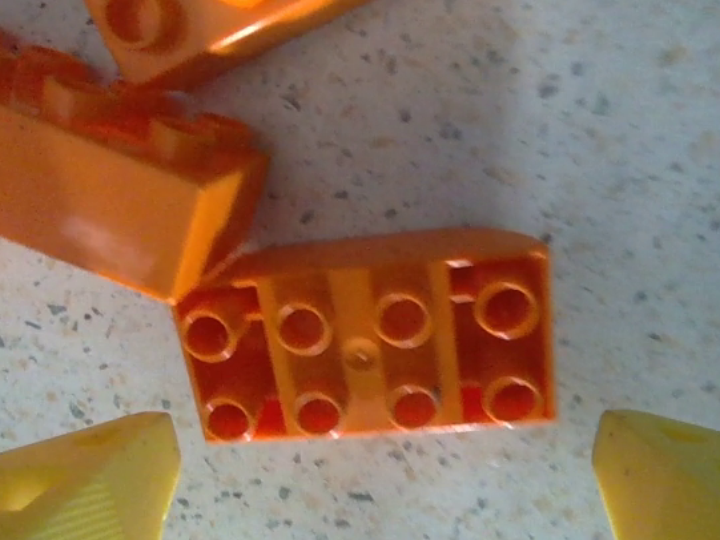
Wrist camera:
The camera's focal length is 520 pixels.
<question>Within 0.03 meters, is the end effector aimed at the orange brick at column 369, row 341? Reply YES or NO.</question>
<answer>YES.</answer>
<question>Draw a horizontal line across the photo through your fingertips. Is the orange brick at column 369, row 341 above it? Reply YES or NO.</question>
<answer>YES.</answer>
